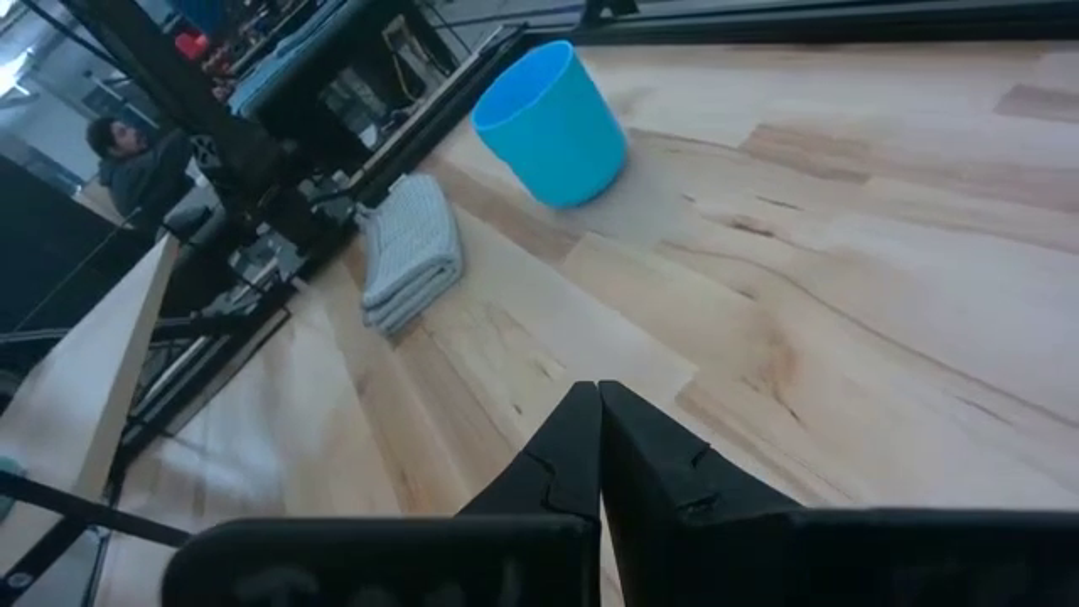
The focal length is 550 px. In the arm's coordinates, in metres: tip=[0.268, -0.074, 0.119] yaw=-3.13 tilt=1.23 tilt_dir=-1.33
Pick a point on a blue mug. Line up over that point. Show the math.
Blue mug: at (545, 123)
Spot straight below the gripper: (786, 599)
Offset right in the picture: about -0.046 m
Offset up in the picture: about 0.273 m
Picture right, in the arm's axes = (cos(yaw), sin(yaw)) = (cos(-3.13), sin(-3.13)) = (-1.000, -0.012)
Picture up, in the arm's axes = (-sin(yaw), cos(yaw)) = (0.012, -1.000)
Move = offset right * picture right + offset up * picture up = -0.046 * (-1.000, -0.012) + 0.273 * (0.012, -1.000) = (0.049, -0.272) m
Target = tip + move = (0.268, -0.074) + (0.049, -0.272) = (0.317, -0.346) m
Length of the move = sqrt(0.049^2 + (-0.272)^2) = 0.276 m
Lined up before moving (within 0.02 m)? 0.276 >= 0.02, so no
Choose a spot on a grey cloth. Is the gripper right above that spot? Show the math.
Grey cloth: at (413, 241)
Spot straight below the gripper: (786, 599)
Offset right in the picture: about -0.223 m
Offset up in the picture: about 0.335 m
Picture right, in the arm's axes = (cos(yaw), sin(yaw)) = (cos(-3.13), sin(-3.13)) = (-1.000, -0.012)
Picture up, in the arm's axes = (-sin(yaw), cos(yaw)) = (0.012, -1.000)
Move = offset right * picture right + offset up * picture up = -0.223 * (-1.000, -0.012) + 0.335 * (0.012, -1.000) = (0.227, -0.332) m
Target = tip + move = (0.268, -0.074) + (0.227, -0.332) = (0.495, -0.406) m
Length of the move = sqrt(0.227^2 + (-0.332)^2) = 0.402 m
Lined up (within 0.02 m)? 0.402 >= 0.02, so no
